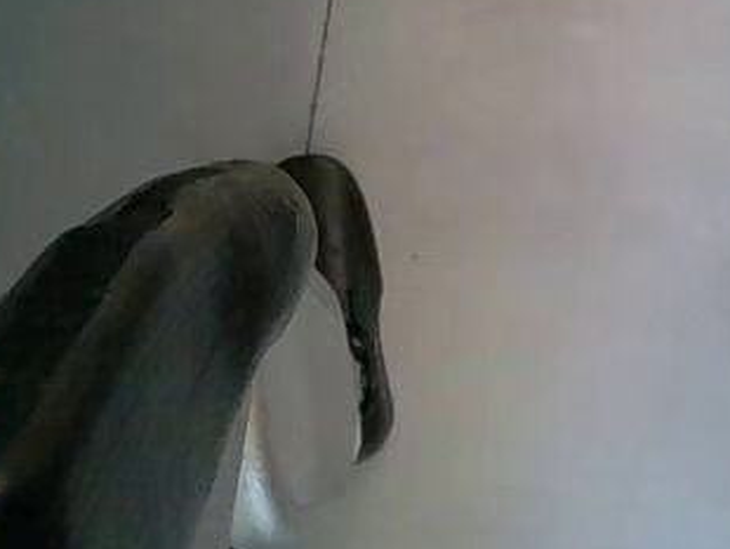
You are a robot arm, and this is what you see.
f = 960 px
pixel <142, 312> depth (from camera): 70 mm
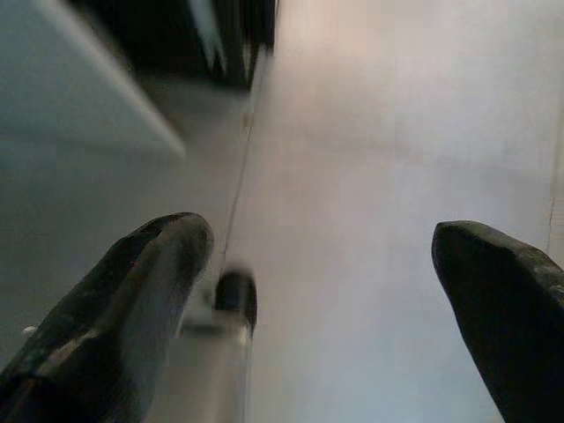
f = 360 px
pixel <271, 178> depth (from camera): 652 mm
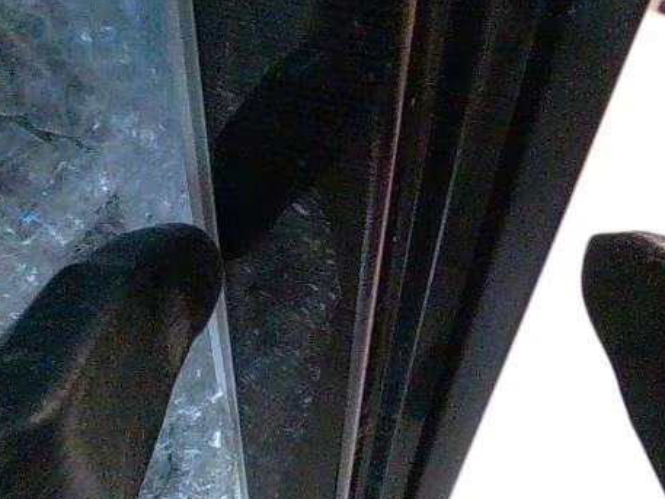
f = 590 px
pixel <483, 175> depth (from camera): 103 mm
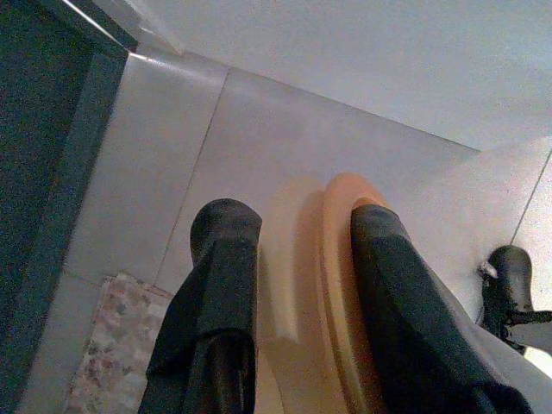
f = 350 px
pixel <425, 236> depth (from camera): 607 mm
